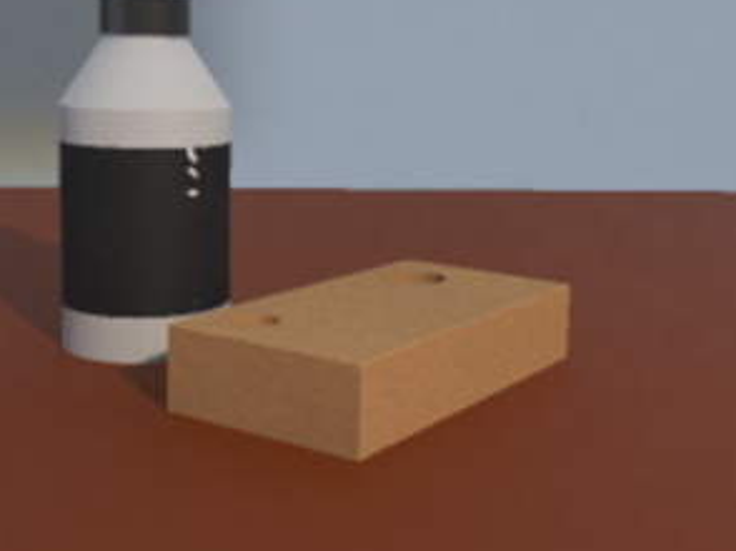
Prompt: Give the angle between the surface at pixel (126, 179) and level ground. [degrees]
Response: 90

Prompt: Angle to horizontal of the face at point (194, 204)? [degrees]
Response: 90

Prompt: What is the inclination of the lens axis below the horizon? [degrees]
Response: 12

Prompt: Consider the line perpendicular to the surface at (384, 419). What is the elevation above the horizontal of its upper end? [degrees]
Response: 0

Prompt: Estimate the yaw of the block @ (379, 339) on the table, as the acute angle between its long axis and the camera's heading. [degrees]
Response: 35

